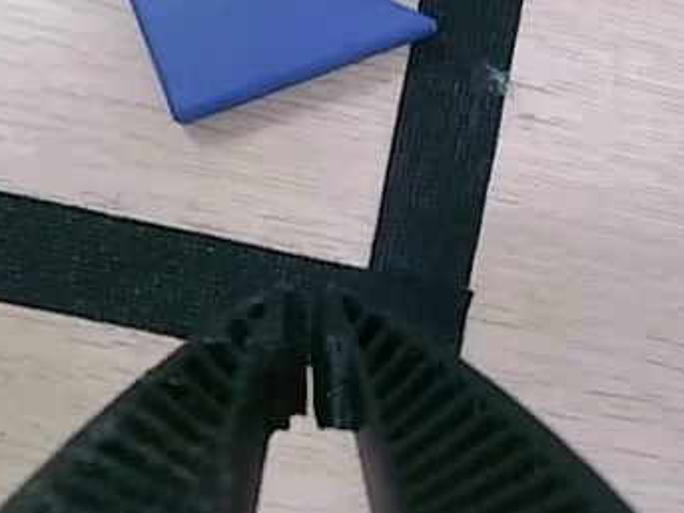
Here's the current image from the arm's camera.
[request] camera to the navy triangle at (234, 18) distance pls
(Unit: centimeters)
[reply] 15.0 cm
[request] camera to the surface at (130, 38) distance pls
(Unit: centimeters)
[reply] 15.9 cm
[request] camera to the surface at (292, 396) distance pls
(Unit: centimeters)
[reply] 12.2 cm
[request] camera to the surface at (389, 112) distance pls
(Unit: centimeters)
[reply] 16.1 cm
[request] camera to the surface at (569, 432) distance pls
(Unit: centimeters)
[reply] 16.5 cm
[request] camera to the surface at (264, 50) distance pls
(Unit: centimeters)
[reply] 15.1 cm
